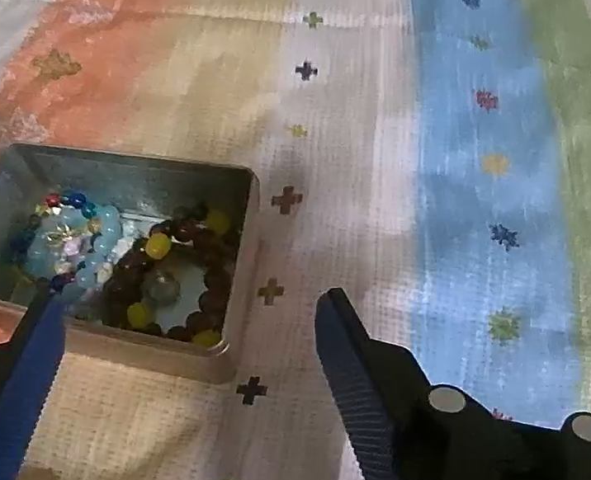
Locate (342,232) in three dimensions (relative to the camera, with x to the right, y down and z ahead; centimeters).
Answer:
(2.8, -0.4, 29.5)

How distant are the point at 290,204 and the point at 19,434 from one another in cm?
23.6

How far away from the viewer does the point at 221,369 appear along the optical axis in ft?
0.754

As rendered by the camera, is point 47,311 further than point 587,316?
No

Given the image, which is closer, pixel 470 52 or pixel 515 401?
pixel 515 401

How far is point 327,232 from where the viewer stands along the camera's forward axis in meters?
0.296

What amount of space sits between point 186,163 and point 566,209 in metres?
0.255

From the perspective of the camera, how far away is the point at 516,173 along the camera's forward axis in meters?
0.326

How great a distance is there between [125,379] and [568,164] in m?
0.326

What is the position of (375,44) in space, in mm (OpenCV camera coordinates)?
(66, -147, 367)

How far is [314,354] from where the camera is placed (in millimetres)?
260

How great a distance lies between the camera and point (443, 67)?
0.362 metres

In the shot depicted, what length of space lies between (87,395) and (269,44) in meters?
0.277

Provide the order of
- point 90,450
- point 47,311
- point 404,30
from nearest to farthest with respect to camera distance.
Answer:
point 47,311 < point 90,450 < point 404,30

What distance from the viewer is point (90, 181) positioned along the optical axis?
0.867 ft

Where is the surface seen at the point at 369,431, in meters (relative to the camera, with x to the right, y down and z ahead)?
(0.015, 0.036, 0.089)

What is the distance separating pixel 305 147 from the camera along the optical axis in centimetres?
32.3

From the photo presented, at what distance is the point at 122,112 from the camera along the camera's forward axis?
327 mm

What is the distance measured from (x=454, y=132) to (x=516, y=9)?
0.582 feet

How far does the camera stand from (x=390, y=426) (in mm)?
81

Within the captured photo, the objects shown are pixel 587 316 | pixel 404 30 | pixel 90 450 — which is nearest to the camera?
pixel 90 450

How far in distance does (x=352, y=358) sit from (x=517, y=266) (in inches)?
9.03

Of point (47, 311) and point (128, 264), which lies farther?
point (128, 264)
